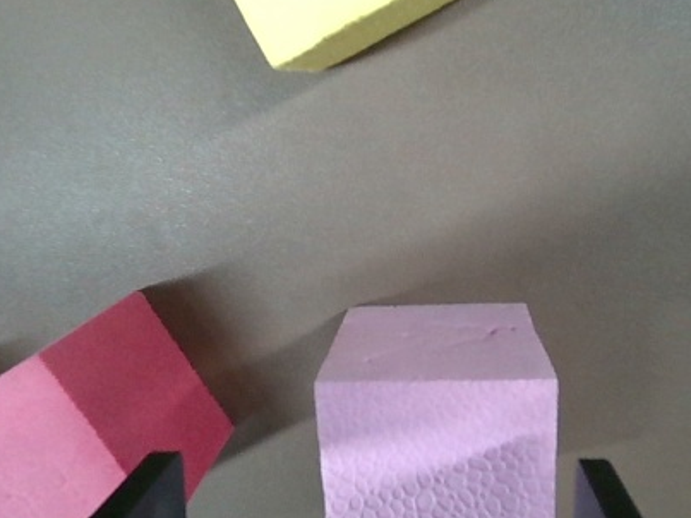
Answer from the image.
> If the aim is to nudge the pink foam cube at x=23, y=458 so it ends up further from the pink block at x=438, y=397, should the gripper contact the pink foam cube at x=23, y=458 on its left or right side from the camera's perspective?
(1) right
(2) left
1
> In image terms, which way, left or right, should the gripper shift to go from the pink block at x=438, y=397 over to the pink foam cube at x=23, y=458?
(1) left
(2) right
1
